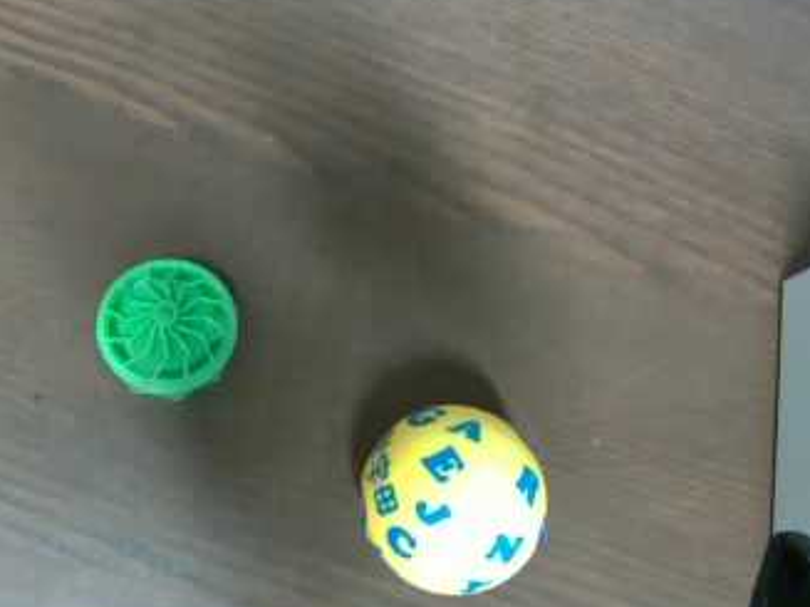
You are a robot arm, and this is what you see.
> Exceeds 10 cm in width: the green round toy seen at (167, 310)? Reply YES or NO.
NO
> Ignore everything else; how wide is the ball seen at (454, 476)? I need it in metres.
Just about 0.062 m.
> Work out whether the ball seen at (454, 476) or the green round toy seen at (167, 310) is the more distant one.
I think the green round toy.
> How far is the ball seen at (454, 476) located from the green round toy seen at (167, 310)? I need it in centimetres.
approx 12.3 cm
